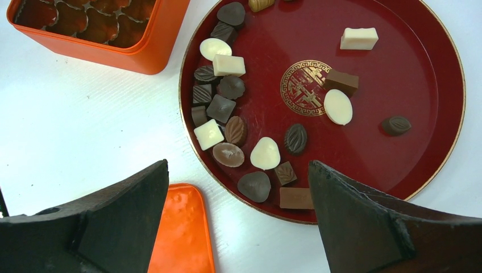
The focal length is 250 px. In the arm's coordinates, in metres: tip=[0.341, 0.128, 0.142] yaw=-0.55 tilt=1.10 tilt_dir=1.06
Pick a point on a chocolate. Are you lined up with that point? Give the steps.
Chocolate: pixel (253, 184)
Spot straight below the gripper: (247, 175)
Error right in the image ≈ 0.007 m
Error up in the image ≈ -0.010 m
Image right, in the arm's axes = (cos(yaw), sin(yaw)) = (cos(-0.55), sin(-0.55)) = (0.853, -0.523)
Image up, in the arm's axes = (-sin(yaw), cos(yaw)) = (0.523, 0.853)
Move = error right × image right + error up × image up = 0.007 × (0.853, -0.523) + (-0.010) × (0.523, 0.853) = (0.001, -0.012) m
Goal = tip + move = (0.341, 0.128) + (0.001, -0.012) = (0.342, 0.116) m
Length of the move = √(0.001² + (-0.012)²) = 0.012 m
Lined up (within 0.02 m)? 0.012 < 0.02, so yes
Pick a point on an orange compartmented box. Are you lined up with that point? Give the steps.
Orange compartmented box: pixel (117, 33)
Spot straight below the gripper: (247, 175)
Error right in the image ≈ -0.150 m
Error up in the image ≈ 0.163 m
Image right, in the arm's axes = (cos(yaw), sin(yaw)) = (cos(-0.55), sin(-0.55)) = (0.853, -0.523)
Image up, in the arm's axes = (-sin(yaw), cos(yaw)) = (0.523, 0.853)
Move = error right × image right + error up × image up = -0.150 × (0.853, -0.523) + 0.163 × (0.523, 0.853) = (-0.043, 0.217) m
Goal = tip + move = (0.341, 0.128) + (-0.043, 0.217) = (0.298, 0.345) m
Length of the move = √((-0.043)² + 0.217²) = 0.221 m
Lined up (within 0.02 m)? 0.221 ≥ 0.02, so no
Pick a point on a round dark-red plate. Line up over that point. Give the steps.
Round dark-red plate: pixel (408, 71)
Spot straight below the gripper: (247, 175)
Error right in the image ≈ 0.186 m
Error up in the image ≈ 0.118 m
Image right, in the arm's axes = (cos(yaw), sin(yaw)) = (cos(-0.55), sin(-0.55)) = (0.853, -0.523)
Image up, in the arm's axes = (-sin(yaw), cos(yaw)) = (0.523, 0.853)
Move = error right × image right + error up × image up = 0.186 × (0.853, -0.523) + 0.118 × (0.523, 0.853) = (0.220, 0.003) m
Goal = tip + move = (0.341, 0.128) + (0.220, 0.003) = (0.561, 0.131) m
Length of the move = √(0.220² + 0.003²) = 0.220 m
Lined up to begin with (within 0.02 m)? 0.220 ≥ 0.02, so no
